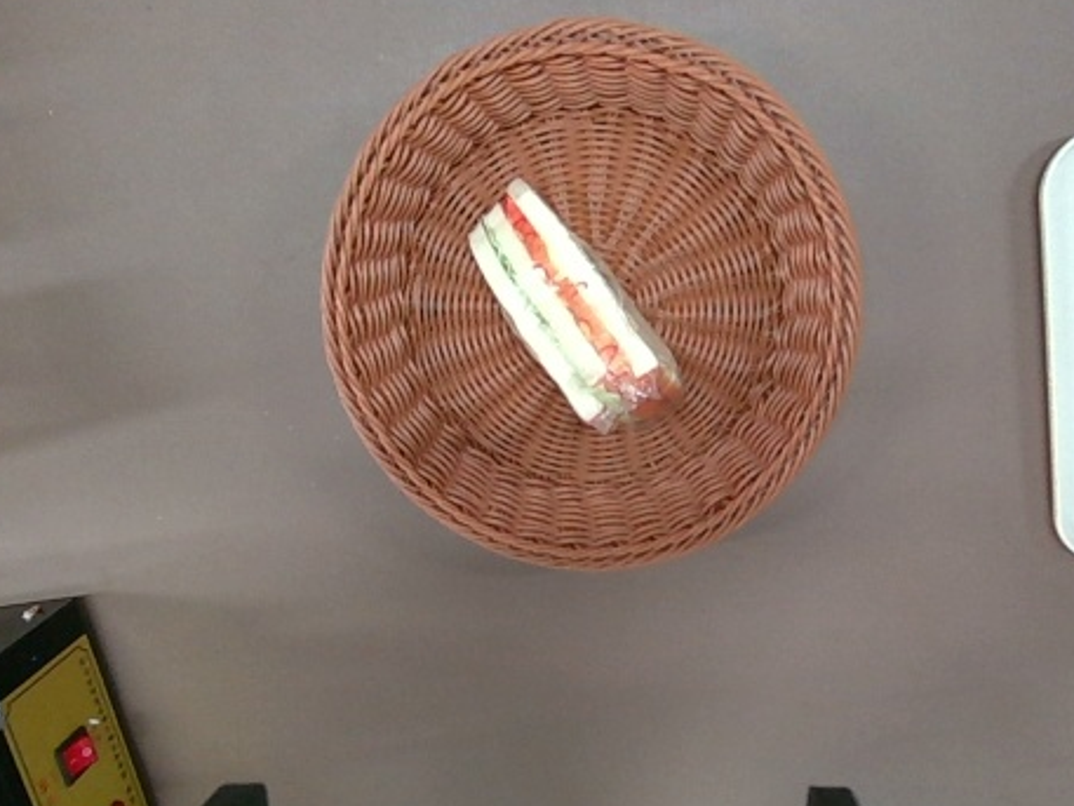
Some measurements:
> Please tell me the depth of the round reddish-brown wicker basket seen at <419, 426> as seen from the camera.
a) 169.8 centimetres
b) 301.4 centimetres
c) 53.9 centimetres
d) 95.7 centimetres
c
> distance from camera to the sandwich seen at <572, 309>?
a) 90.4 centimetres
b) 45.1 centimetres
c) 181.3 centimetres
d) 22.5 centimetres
b
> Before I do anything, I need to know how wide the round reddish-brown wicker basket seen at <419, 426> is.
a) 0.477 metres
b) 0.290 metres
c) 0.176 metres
b
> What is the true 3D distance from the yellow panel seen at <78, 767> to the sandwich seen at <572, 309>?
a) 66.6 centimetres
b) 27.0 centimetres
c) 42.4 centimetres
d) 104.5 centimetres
c
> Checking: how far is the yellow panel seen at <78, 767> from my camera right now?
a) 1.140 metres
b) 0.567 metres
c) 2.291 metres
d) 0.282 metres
b
